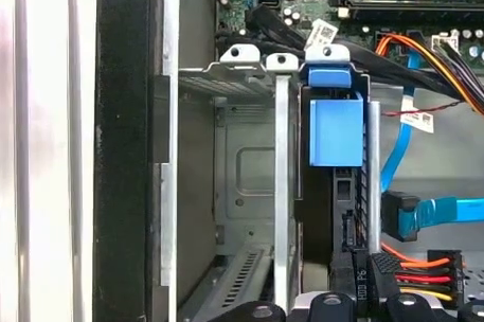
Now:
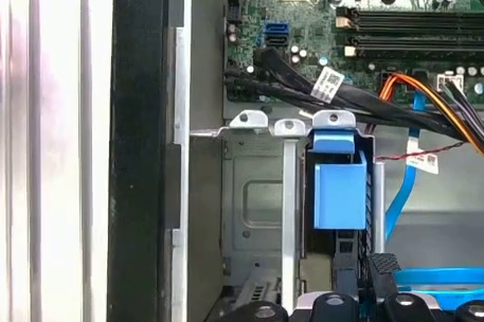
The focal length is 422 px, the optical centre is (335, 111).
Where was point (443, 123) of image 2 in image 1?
[438, 80]
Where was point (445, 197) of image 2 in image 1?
[439, 165]
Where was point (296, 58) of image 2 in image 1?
[288, 21]
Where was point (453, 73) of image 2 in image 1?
[448, 35]
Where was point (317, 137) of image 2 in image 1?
[311, 71]
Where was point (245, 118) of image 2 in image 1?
[236, 52]
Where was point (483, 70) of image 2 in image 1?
[478, 33]
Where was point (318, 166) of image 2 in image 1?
[313, 101]
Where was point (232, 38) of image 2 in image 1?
[224, 1]
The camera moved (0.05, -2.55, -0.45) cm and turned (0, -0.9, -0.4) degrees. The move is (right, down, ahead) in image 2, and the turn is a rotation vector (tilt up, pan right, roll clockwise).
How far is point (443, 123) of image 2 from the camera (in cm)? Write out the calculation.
Same point in image 1: (438, 80)
Lens distortion: small
Without the rotation = (438, 80) rotated by (0, 0.9, 0.4) degrees = (445, 81)
Parallax in y = 81 - 123 = -42 px
Pixels from centre = 81 - 111 = -30 px
Depth = (focal length * move down - pixels from centre * move ahead) / parallax = (422 * (-2.55) - (-30) * (-0.45)) / (-42) = (-1076.1 - 13.5) / (-42) = -1089.6 / (-42) = 25.9 cm
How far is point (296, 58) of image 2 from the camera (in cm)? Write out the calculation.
Same point in image 1: (288, 21)
Lens distortion: small
Without the rotation = (288, 21) rotated by (0, 0.9, 0.4) degrees = (295, 21)
Parallax in y = 21 - 58 = -37 px
Pixels from centre = 21 - 111 = -90 px
Depth = (focal length * move down - pixels from centre * move ahead) / parallax = (422 * (-2.55) - (-90) * (-0.45)) / (-37) = (-1076.1 - 40.5) / (-37) = -1116.6 / (-37) = 30.2 cm
